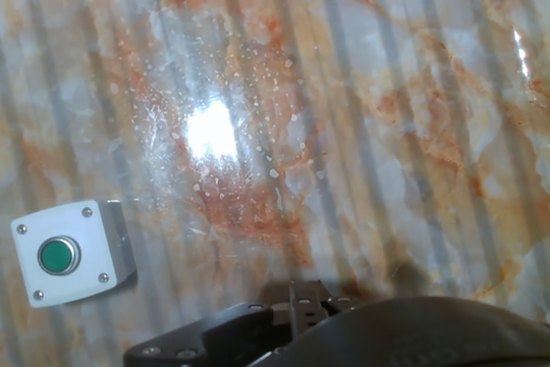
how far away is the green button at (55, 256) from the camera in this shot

0.351 metres

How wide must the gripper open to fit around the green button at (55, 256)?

0.024 metres

